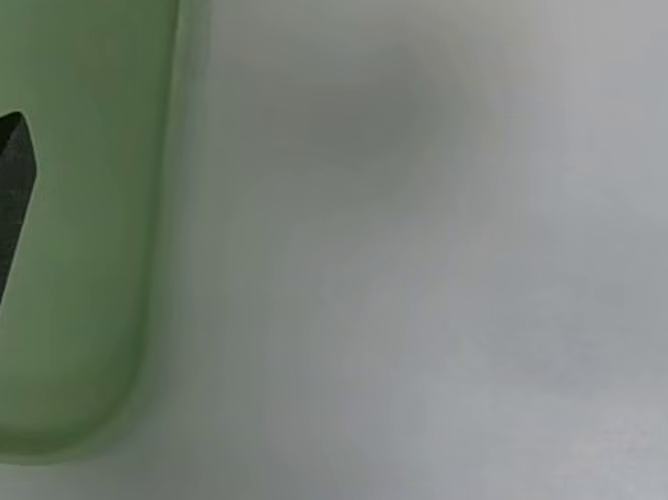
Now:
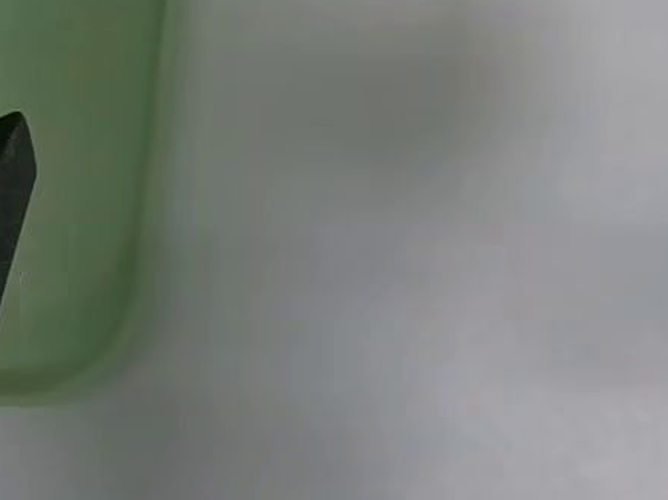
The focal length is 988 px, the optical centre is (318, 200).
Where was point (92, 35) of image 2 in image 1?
[104, 127]
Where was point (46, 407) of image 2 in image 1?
[65, 464]
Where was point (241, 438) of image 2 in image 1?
[242, 489]
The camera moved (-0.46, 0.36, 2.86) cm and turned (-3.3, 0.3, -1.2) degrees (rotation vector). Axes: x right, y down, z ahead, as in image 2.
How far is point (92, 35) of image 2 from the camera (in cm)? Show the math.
Same point in image 1: (104, 127)
Lens distortion: small
With the camera's turn undone = (104, 127) rotated by (3.3, -0.3, 1.2) degrees = (99, 65)
Shift in y = 65 - 35 = 30 px
Pixels from centre = 65 - 200 = -135 px
Depth = (focal length · move down - pixels from centre · move ahead) / shift = (988 · 0.36 - (-135) · 2.86) / 30 = (355.68 - (-386.1)) / 30 = 741.78 / 30 = 24.7 cm
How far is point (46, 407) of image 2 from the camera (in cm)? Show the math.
Same point in image 1: (65, 464)
Lens distortion: small
With the camera's turn undone = (65, 464) rotated by (3.3, -0.3, 1.2) degrees = (58, 399)
Shift in x = 58 - 46 = 12 px
Pixels from centre = 58 - 318 = -260 px
Depth = (focal length · move right - pixels from centre · move ahead) / shift = (988 · (-0.46) - (-260) · 2.86) / 12 = (-454.48 - (-743.6)) / 12 = 289.12 / 12 = 24.1 cm
